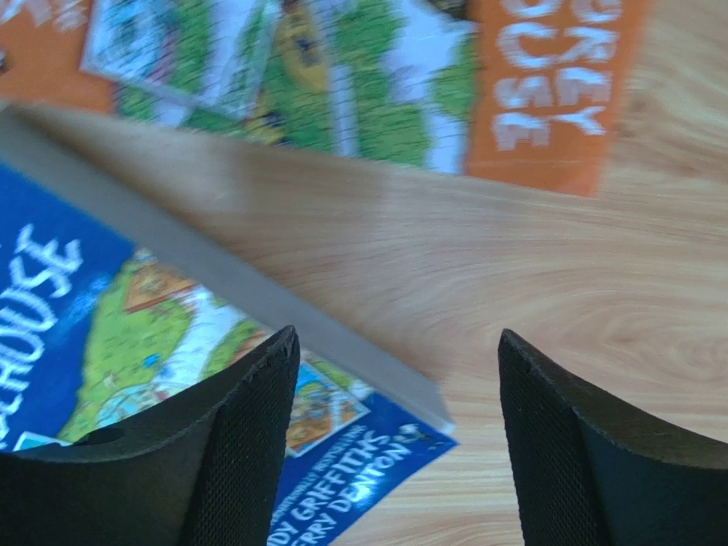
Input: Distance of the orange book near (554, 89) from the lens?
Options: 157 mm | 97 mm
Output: 157 mm
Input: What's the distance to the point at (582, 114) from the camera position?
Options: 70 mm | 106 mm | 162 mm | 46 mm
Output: 162 mm
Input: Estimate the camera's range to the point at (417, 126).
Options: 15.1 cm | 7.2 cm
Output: 15.1 cm
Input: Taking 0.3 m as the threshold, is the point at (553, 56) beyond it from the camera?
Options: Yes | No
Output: No
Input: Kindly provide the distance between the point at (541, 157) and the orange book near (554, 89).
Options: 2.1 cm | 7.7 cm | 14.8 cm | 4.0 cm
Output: 2.1 cm
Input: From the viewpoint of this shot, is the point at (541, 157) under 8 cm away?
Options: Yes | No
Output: No
